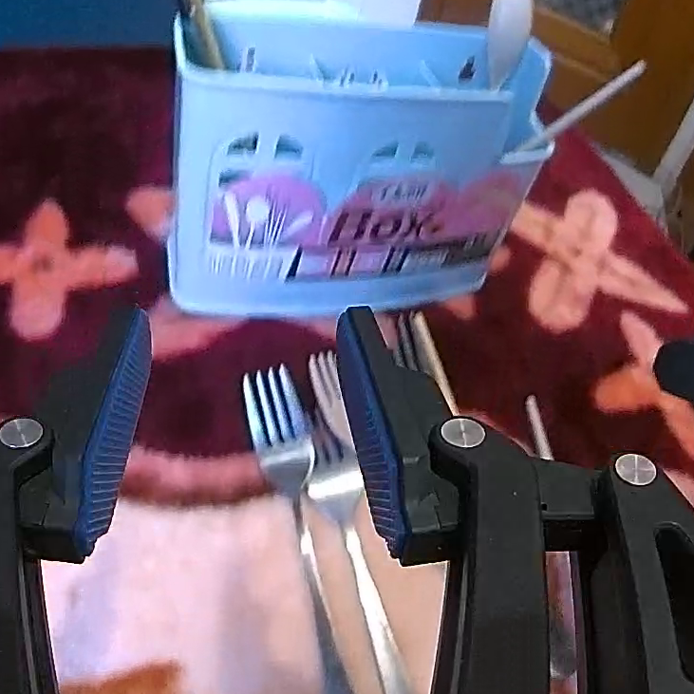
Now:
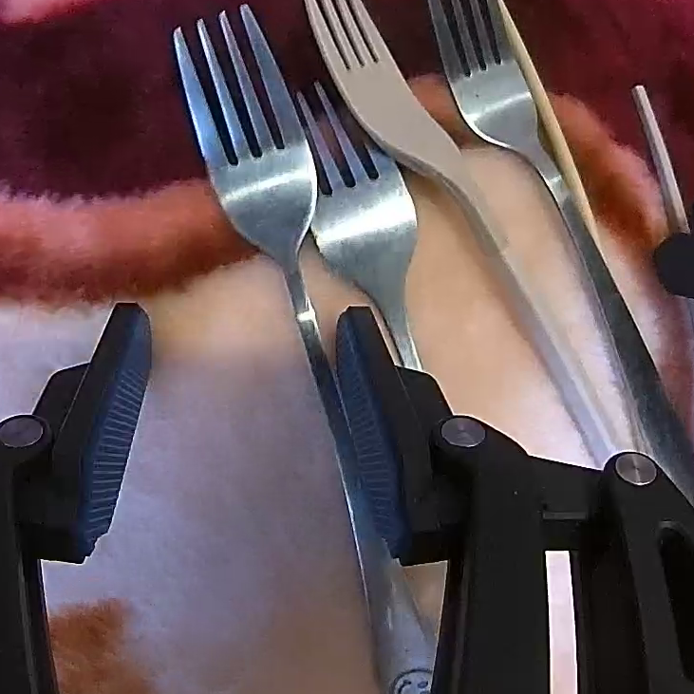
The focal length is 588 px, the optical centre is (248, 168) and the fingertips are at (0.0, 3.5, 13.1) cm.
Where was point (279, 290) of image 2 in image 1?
[288, 515]
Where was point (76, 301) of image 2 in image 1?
[175, 509]
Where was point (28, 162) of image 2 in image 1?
[155, 435]
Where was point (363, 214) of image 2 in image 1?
[335, 478]
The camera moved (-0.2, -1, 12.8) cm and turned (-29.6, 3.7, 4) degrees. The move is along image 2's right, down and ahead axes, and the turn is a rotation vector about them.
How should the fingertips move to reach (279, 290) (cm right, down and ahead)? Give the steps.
Same point in image 1: (288, 515)
Lens distortion: too large to triangulate
Estimated depth: about 12.8 cm
Right of the camera = (x - centre x) * depth / focal length = (279 - 248) * 12.8 / 588 = 0.7 cm
Down from the camera = (y - centre y) * depth / focal length = (290 - 168) * 12.8 / 588 = 2.7 cm
Offset = (right, down, depth) - fingertips = (0.7, 2.7, 12.8) - (0.0, 3.5, 13.1) = (0.7, -0.8, -0.3) cm
Would the fingertips close on that exact spot? yes
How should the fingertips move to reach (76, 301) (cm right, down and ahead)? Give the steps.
Same point in image 1: (175, 509)
Lens distortion: too large to triangulate
Estimated depth: about 12.1 cm
Right of the camera: about -3.7 cm
Down from the camera: about 2.9 cm
Offset = (right, down, depth) - fingertips = (-3.7, 2.9, 12.1) - (0.0, 3.5, 13.1) = (-3.7, -0.6, -1.0) cm
Would the fingertips close on that exact spot? maybe
